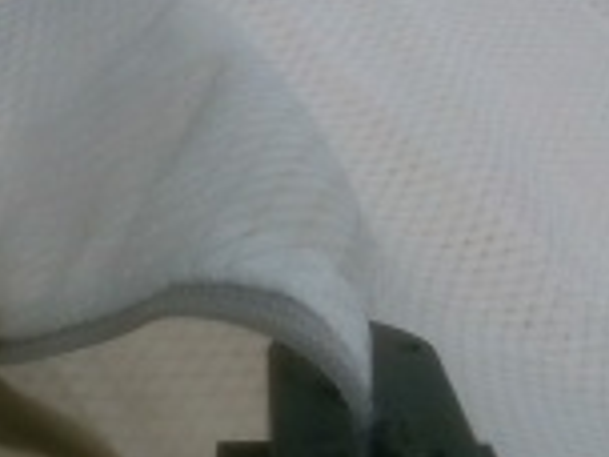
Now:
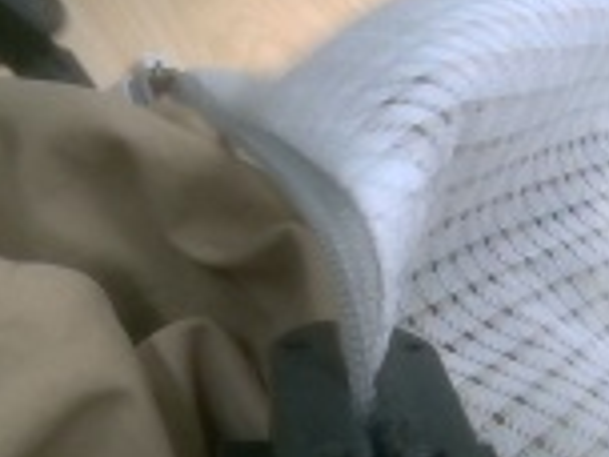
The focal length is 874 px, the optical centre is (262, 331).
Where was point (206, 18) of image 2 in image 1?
hidden
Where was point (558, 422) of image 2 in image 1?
out of view
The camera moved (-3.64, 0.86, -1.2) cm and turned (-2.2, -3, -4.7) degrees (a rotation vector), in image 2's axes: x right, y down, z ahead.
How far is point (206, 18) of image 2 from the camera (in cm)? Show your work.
Same point in image 1: hidden, so can't triangulate
Depth by eye ~ 30.0 cm
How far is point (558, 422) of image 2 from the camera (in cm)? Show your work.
Same point in image 1: out of view, so can't triangulate
Depth by eye ~ 20.3 cm
